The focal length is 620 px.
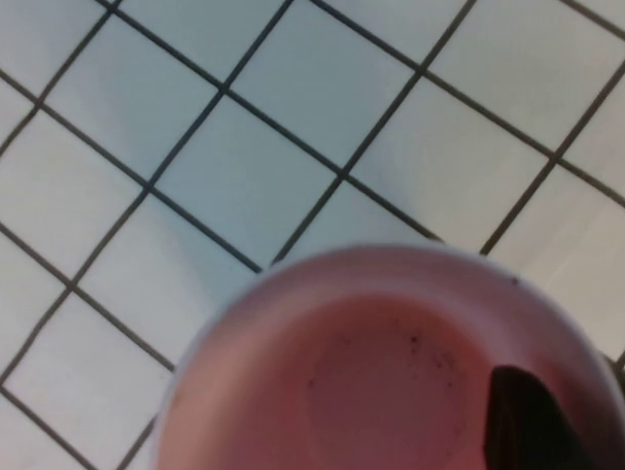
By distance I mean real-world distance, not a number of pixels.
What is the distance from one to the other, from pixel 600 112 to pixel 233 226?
11.4 centimetres

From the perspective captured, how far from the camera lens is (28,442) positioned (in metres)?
0.198

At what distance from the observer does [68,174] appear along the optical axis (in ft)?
0.671

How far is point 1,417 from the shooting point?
20.0cm

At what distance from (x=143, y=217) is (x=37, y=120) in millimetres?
50

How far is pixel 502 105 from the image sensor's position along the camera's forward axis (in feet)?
0.619

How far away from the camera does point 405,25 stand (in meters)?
0.193

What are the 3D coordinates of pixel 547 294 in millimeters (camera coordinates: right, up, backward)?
(68, -17, -181)

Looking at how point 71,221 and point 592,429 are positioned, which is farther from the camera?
point 71,221

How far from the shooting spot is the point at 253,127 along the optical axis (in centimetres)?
19.8

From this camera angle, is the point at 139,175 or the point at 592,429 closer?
the point at 592,429

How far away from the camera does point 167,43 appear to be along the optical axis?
0.205 m

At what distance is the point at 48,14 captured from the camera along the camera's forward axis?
8.28 inches

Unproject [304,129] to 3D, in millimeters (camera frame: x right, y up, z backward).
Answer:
(-3, 33, -196)

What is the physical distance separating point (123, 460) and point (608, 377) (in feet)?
0.480

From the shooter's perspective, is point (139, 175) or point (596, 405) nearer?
point (596, 405)

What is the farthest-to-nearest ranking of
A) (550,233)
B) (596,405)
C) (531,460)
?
(550,233) > (596,405) > (531,460)

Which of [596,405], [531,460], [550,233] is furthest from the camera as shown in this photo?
[550,233]

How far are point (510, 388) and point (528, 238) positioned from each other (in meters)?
0.092

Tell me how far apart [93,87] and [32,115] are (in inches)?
0.91

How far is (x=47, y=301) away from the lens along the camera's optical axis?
0.202 metres

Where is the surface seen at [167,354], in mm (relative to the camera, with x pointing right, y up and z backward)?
(-45, -37, -194)

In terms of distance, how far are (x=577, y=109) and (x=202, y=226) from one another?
118 mm
